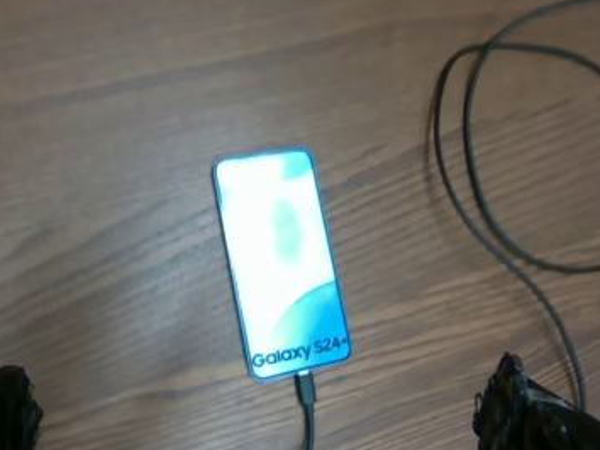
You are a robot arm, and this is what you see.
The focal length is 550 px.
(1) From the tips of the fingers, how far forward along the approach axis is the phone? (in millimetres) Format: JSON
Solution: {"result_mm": 255}
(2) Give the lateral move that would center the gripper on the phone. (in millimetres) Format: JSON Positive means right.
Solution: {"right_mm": 14}
